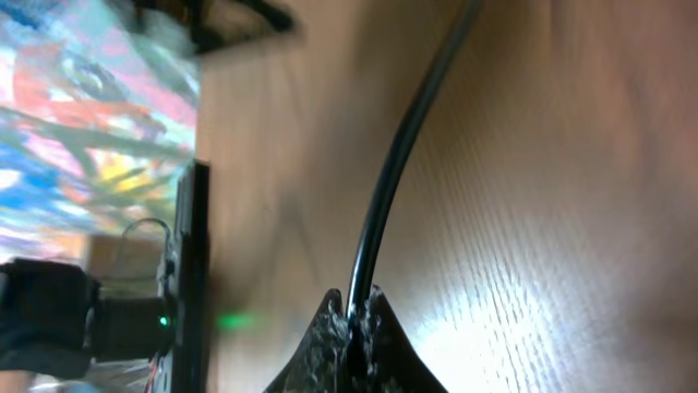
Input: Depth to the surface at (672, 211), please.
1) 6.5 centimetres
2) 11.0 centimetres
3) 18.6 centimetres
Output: 2
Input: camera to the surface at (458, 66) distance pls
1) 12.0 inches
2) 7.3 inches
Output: 2
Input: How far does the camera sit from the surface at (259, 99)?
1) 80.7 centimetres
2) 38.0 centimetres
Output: 2
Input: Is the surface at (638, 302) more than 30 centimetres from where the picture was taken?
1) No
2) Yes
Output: 1
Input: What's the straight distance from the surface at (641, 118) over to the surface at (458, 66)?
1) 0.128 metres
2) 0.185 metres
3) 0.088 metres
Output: 3
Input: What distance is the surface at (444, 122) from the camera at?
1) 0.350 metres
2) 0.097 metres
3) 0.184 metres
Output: 3
